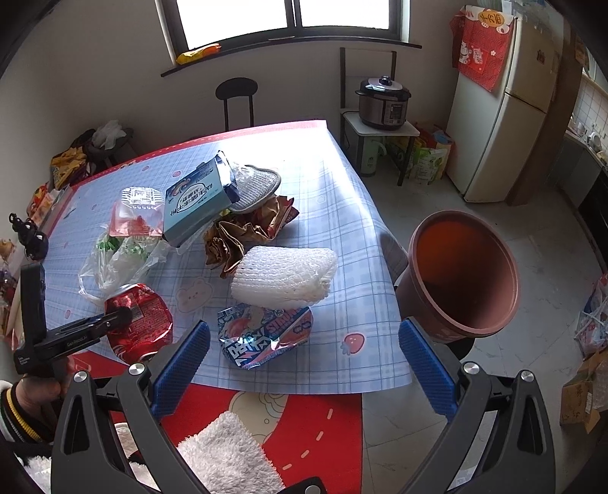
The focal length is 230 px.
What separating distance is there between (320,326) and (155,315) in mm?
206

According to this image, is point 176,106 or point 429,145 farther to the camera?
point 429,145

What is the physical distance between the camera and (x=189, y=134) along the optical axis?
1268 mm

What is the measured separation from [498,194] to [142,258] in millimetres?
1952

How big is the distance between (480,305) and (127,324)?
2.103 feet

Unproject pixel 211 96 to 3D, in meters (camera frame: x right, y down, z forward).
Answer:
(-0.543, -0.937, 1.096)

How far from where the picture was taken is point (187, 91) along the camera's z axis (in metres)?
1.02

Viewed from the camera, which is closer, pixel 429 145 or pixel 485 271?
pixel 485 271

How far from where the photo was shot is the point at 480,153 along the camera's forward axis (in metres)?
1.02

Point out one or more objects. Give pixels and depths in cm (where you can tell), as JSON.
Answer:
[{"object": "clear food box", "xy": [139, 212]}, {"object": "white foam net", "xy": [285, 275]}, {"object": "brown trash bin", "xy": [461, 281], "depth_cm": 48.8}, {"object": "chair", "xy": [237, 88], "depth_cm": 95.7}, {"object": "blue snack wrapper", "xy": [265, 334], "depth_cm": 26.5}, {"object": "fridge", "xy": [501, 113]}]

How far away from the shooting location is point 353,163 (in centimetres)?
138.9

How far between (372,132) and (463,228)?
34.75 inches

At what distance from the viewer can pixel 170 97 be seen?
40.00 inches

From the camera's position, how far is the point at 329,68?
3.498 ft

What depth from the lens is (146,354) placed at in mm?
210

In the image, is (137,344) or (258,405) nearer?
(137,344)

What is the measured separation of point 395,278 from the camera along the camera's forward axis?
36.8cm

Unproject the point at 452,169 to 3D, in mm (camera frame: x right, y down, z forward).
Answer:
(1085, -603, 1367)
